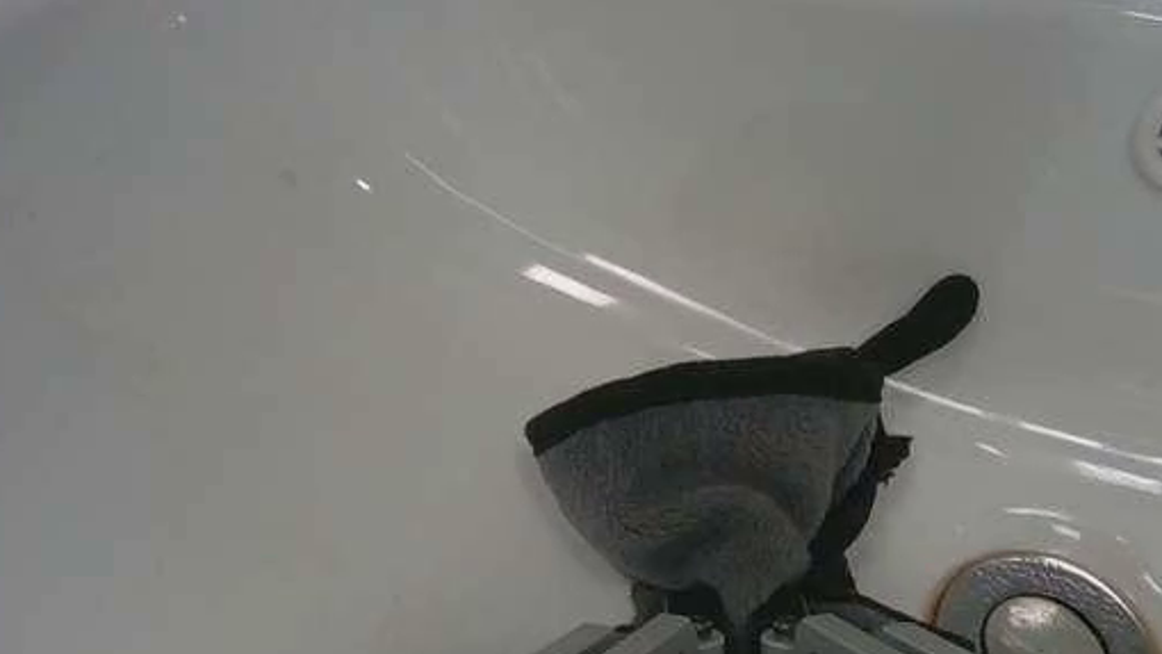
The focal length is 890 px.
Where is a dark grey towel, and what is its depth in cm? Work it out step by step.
Pixel: (725, 475)
Edges: (750, 358), (820, 582)
Apparent span = √((820 - 750)² + (582 - 358)²) = 235 px
True span ≈ 5.2 cm
Distance = focal length · true span / apparent span = 890 · 5.2 / 235 = 19.7 cm
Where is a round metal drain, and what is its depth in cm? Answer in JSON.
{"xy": [1040, 616], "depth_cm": 23.2}
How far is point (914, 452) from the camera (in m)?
0.25
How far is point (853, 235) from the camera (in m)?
0.24
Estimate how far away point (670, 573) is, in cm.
19.0
